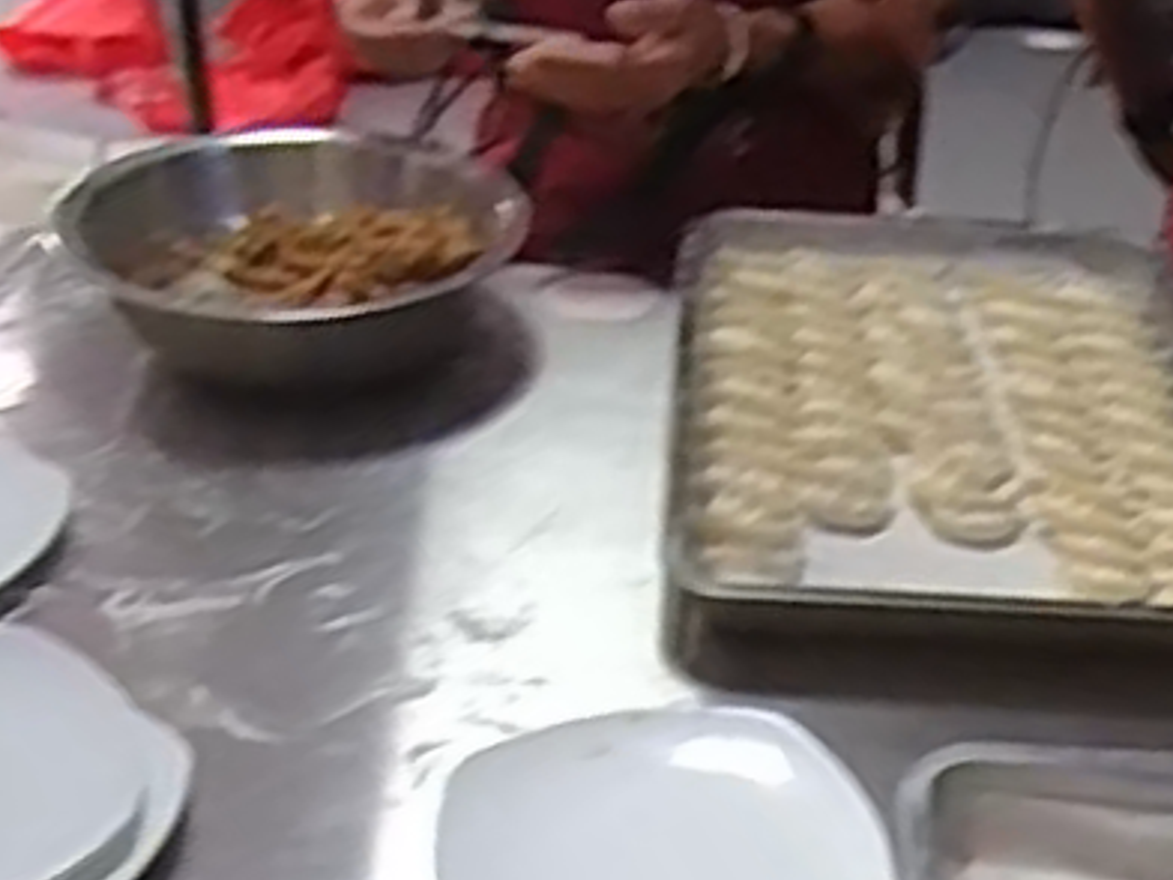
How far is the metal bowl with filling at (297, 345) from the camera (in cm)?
113.2
